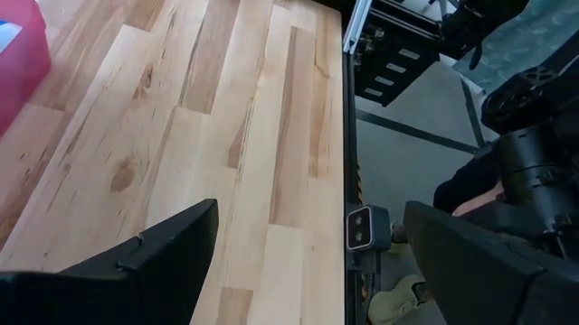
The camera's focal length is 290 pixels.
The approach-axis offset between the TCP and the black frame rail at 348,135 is 0.323 m.
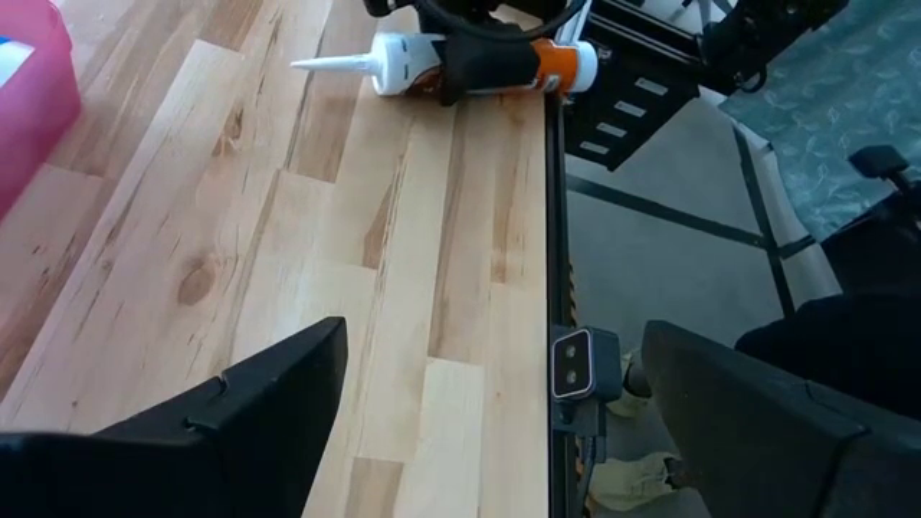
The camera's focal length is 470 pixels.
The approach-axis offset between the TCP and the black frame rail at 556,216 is 0.324 m.
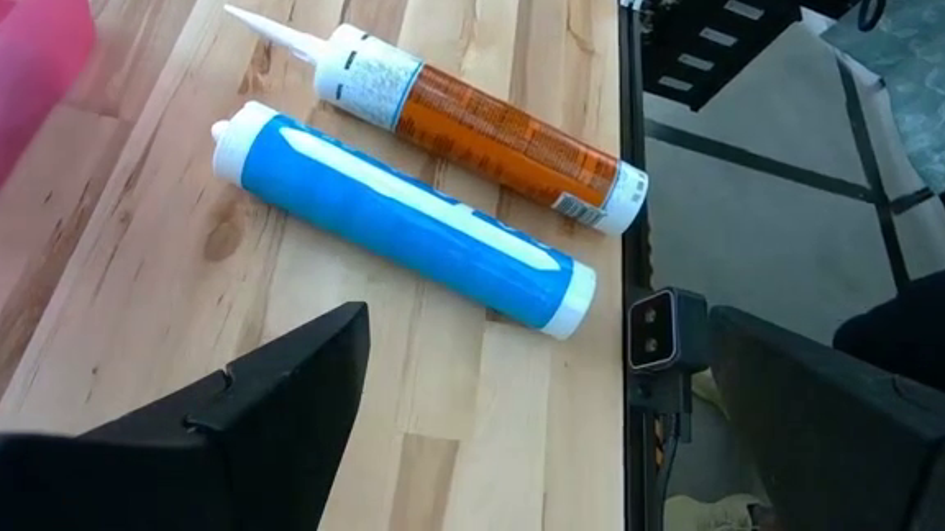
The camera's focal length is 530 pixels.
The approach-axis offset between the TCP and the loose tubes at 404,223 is 0.180 m.
